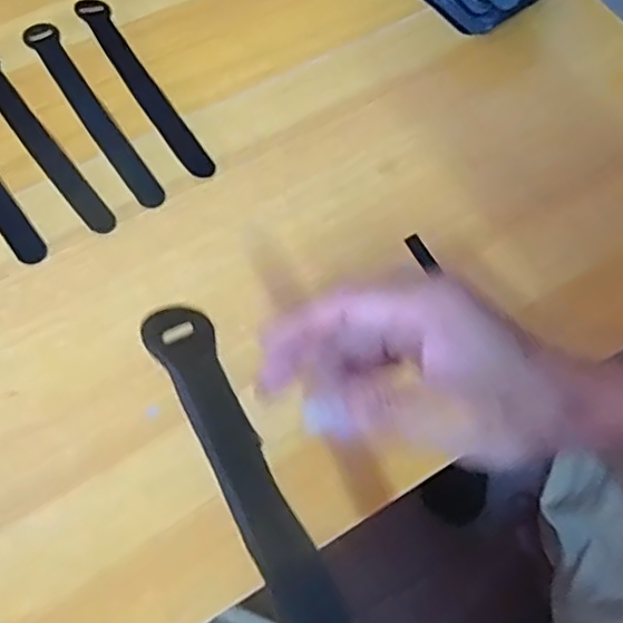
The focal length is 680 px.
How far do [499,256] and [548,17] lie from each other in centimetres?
22.6

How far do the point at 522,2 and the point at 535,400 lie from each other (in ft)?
1.10

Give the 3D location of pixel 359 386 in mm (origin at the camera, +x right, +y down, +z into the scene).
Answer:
(22, 33, 319)

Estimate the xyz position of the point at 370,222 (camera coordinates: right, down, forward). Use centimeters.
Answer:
(4.0, -6.3, 46.5)

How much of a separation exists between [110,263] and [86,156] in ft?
0.29

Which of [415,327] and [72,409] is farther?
[72,409]

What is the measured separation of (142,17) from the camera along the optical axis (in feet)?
1.73

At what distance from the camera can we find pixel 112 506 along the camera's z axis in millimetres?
392

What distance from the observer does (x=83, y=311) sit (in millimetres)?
439

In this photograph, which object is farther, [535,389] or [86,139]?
[86,139]

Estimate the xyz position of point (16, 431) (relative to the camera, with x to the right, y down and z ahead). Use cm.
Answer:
(-17.3, 6.8, 40.8)

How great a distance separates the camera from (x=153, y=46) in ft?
1.71

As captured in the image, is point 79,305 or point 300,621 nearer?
point 300,621

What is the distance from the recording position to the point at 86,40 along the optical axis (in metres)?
0.51

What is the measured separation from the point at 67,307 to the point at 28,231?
6.4 centimetres

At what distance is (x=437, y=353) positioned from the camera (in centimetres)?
28.2

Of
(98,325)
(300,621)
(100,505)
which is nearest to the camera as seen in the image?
(300,621)

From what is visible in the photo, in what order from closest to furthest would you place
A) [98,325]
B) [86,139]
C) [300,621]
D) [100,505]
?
[300,621], [100,505], [98,325], [86,139]

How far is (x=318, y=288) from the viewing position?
0.45m

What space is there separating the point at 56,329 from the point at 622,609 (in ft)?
1.38

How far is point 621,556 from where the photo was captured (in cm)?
50.5

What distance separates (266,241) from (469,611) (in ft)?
1.89

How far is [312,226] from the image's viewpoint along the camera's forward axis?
18.26 inches
